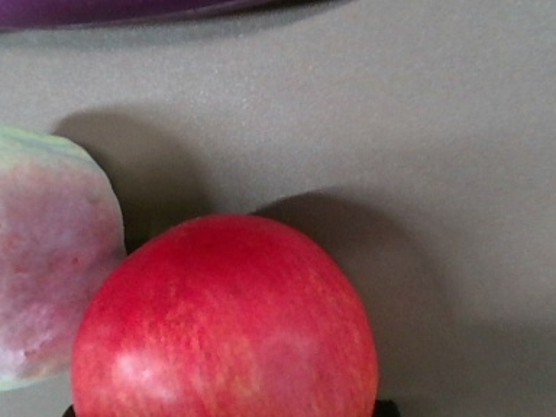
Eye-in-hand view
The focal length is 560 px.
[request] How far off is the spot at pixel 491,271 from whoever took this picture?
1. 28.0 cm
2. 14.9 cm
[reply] 2.
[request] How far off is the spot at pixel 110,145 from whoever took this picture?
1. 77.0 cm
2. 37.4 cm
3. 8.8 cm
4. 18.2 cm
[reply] 4.
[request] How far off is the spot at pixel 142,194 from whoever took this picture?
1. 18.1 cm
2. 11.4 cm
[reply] 1.
